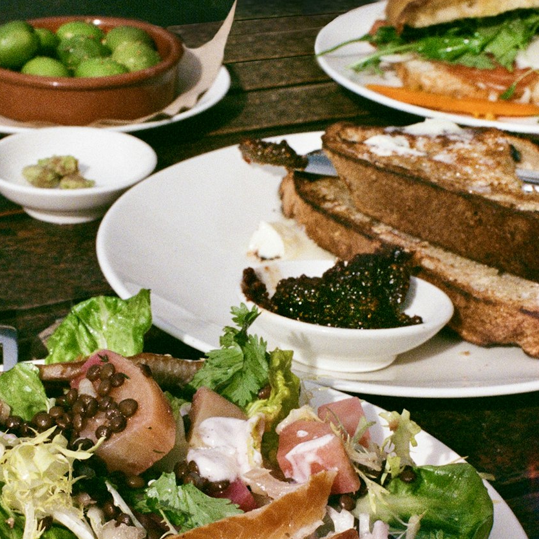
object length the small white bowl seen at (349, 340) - 76 mm
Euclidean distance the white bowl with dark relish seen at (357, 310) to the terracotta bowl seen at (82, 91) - 283 mm
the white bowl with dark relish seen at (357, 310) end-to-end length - 83 mm
